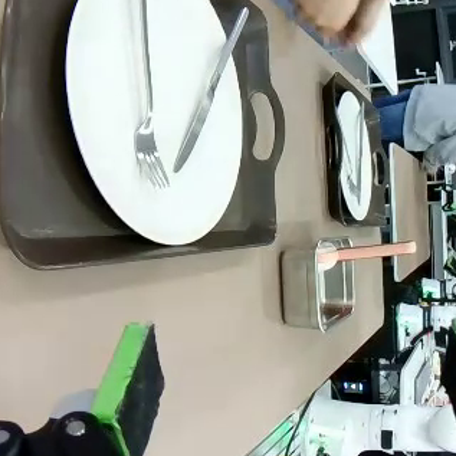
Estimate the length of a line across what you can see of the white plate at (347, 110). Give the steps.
Physical size ≈ 25.4 cm
Opposite edges: (352, 93), (358, 218)
Size in pixels = √((358 − 352)² + (218 − 93)²) = 125 px
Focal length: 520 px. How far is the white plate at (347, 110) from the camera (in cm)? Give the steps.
Depth = focal length × physical size ÷ size in pixels = 520 × 25.4 ÷ 125 = 105.7 cm
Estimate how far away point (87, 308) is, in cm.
35.6
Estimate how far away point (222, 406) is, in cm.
52.0
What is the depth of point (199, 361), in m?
0.49
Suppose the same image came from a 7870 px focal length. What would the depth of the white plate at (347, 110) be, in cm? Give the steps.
Depth = focal length × physical size ÷ size in pixels = 7870 × 25.4 ÷ 125 = 1599.2 cm
